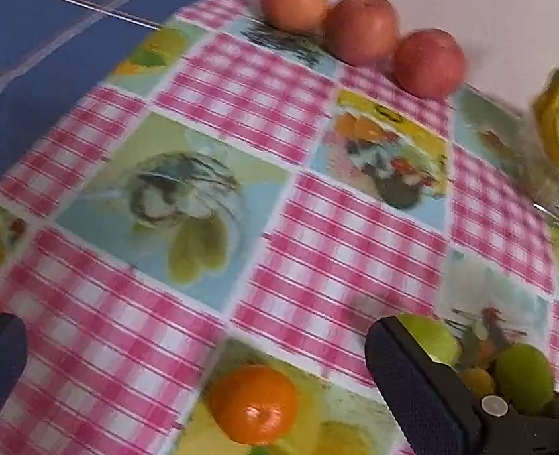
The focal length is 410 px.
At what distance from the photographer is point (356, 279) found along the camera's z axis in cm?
25.4

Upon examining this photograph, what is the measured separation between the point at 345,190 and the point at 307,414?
154 mm

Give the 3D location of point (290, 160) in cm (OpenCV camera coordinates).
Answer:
(0.8, -4.7, 28.8)

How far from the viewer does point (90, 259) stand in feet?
0.693

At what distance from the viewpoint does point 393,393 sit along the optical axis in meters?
0.100

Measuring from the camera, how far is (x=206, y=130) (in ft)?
0.930

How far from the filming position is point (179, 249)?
0.232 m

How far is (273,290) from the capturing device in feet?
0.773

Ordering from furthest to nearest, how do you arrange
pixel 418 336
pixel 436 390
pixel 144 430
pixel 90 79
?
pixel 90 79 > pixel 418 336 > pixel 144 430 > pixel 436 390

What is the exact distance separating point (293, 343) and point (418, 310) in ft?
0.299

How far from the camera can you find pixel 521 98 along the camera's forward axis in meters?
0.430

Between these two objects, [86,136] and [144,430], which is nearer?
[144,430]

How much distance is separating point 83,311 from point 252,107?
196mm

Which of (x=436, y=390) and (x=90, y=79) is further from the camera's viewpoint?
(x=90, y=79)

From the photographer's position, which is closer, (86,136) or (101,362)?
(101,362)

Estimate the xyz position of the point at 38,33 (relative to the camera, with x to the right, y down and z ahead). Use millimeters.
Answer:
(-222, -184, 302)

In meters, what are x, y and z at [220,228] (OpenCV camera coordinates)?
(-0.036, 0.001, 0.247)

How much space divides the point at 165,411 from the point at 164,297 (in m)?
0.063

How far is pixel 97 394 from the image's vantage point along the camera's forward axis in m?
0.176

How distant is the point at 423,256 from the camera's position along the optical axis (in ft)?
0.909

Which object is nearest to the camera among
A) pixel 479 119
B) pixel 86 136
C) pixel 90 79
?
pixel 86 136

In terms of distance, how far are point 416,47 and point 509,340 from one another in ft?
0.897

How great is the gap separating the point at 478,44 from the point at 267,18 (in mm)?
252
